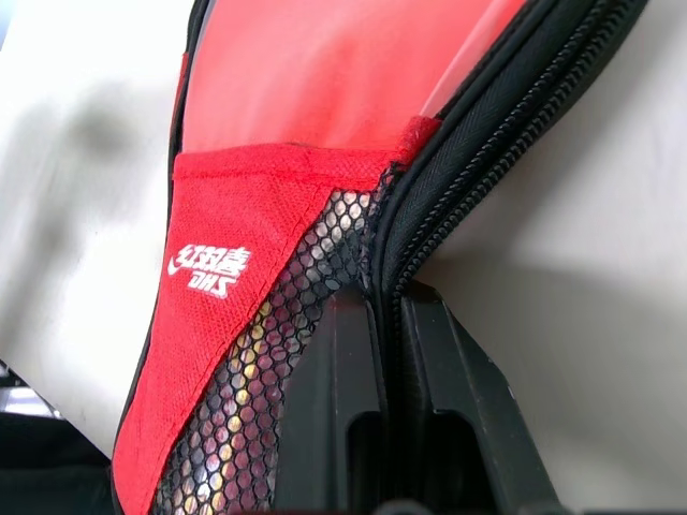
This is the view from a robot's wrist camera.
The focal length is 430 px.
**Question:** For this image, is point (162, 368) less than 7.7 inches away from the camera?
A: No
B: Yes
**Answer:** B

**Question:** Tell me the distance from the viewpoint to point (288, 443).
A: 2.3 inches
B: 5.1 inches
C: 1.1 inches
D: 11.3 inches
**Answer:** A

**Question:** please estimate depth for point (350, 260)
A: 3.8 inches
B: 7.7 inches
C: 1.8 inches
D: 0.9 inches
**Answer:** A

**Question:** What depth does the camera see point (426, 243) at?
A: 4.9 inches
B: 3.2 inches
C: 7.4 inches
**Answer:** B

